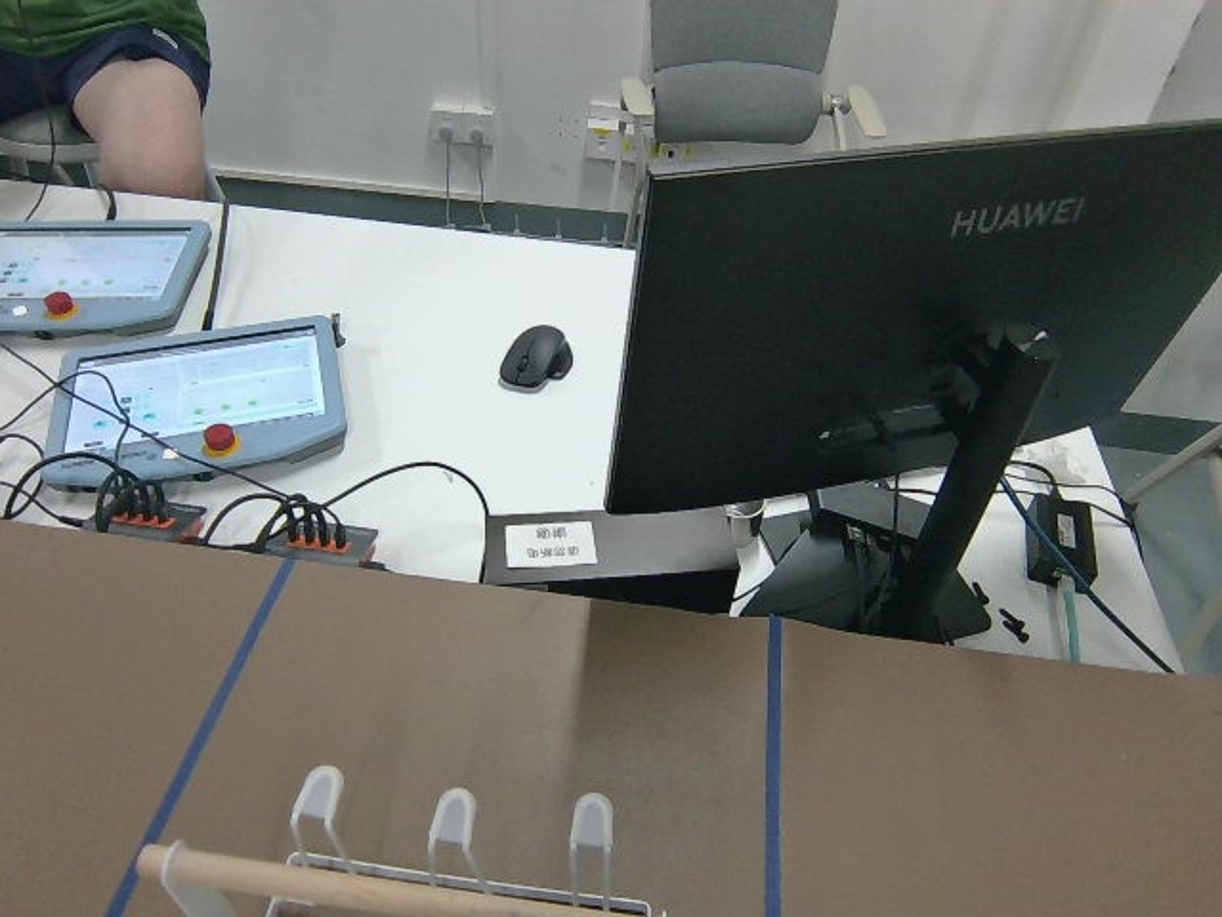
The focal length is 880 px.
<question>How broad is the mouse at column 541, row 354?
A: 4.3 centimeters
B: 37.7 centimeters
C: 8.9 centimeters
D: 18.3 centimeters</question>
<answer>C: 8.9 centimeters</answer>
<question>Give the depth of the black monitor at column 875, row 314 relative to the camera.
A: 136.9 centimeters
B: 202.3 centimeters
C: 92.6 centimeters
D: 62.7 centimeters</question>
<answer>D: 62.7 centimeters</answer>
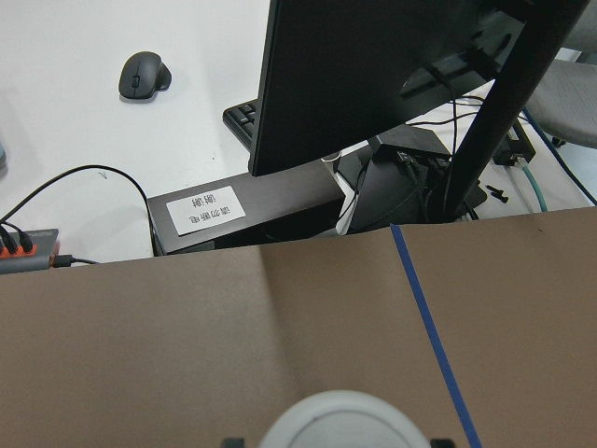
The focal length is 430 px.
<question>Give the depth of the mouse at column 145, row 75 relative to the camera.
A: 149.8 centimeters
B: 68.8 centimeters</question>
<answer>B: 68.8 centimeters</answer>
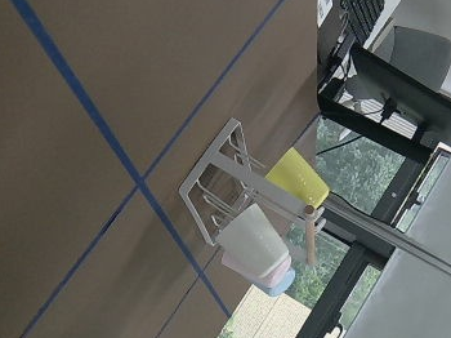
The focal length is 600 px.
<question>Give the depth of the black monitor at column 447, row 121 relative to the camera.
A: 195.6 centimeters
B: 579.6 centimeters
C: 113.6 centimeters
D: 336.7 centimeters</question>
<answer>C: 113.6 centimeters</answer>
